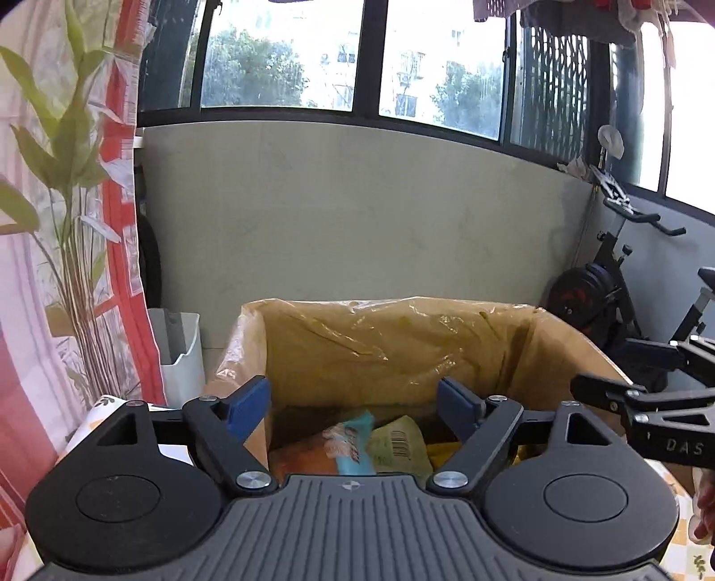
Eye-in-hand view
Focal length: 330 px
The camera is separated from the spot at 153,274 by 1.11 m.
The spot at 153,274 lies at a distance from the spot at 426,170 of about 1.18 m.
Along the camera's viewing axis, the spot at 335,380 is 0.32 m out.
Between the spot at 480,484 and the spot at 378,99, the distance is 1.56 m.
The z-distance from the camera to the spot at 294,257 is 1.36 m.
Between the spot at 495,205 and the spot at 335,380, the distance is 1.45 m.
The spot at 378,99 has a depth from the camera of 1.29 m.
